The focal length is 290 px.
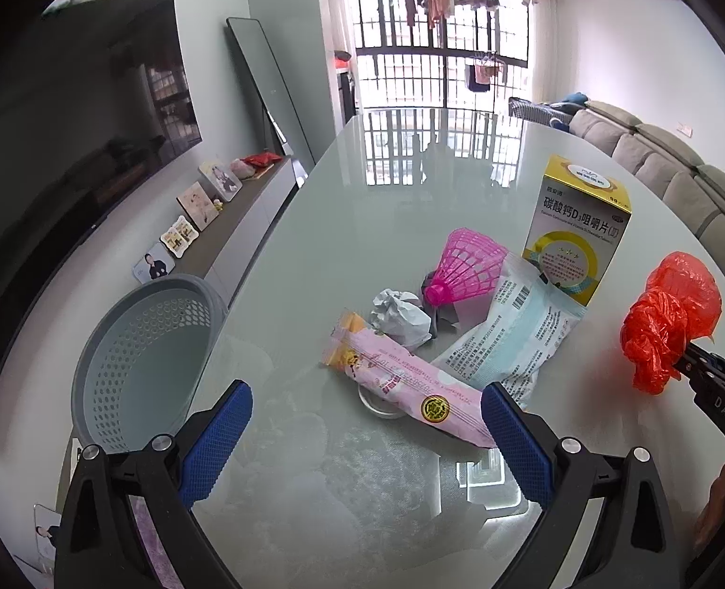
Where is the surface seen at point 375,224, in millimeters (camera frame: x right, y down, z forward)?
(14, -78, 318)

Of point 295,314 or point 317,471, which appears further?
point 295,314

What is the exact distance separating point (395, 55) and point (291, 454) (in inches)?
157.68

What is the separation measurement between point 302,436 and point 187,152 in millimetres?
1387

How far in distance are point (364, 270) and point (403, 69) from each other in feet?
12.586

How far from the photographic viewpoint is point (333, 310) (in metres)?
0.234

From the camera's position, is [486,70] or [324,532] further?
[486,70]

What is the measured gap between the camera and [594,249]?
0.141m

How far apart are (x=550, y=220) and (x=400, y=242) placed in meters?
0.161

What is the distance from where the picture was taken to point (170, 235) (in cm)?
91.1

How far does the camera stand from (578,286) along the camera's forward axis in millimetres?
162

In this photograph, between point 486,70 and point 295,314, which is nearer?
point 295,314

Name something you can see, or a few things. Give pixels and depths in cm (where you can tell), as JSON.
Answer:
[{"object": "grey perforated basket", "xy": [145, 355], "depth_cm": 34.9}, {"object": "yellow box", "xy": [579, 227], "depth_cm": 14.0}, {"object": "grey sofa", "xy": [673, 167]}, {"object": "pink snack wrapper", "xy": [404, 378], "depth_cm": 15.2}, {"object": "pale blue packet", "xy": [507, 345], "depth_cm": 15.4}, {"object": "crumpled white paper ball", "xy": [401, 312], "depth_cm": 18.7}]

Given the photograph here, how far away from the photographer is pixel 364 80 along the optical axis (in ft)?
9.559

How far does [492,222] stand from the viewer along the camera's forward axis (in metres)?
0.307

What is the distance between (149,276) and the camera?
803mm

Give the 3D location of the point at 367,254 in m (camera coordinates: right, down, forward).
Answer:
(0.005, -0.039, 0.281)

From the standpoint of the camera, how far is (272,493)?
0.445ft
